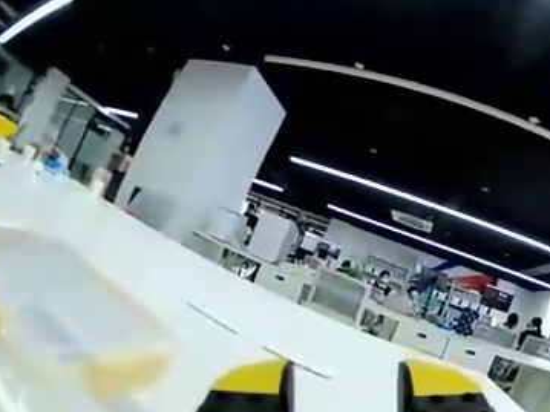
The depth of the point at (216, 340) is 0.45 metres.
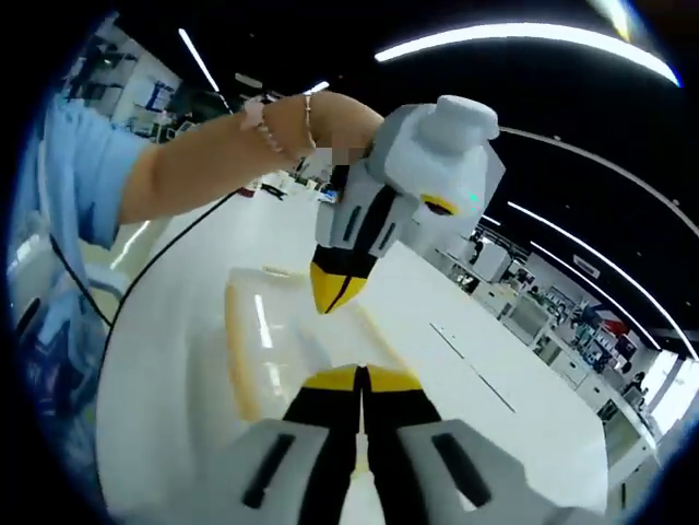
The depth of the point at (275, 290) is 0.34 metres.
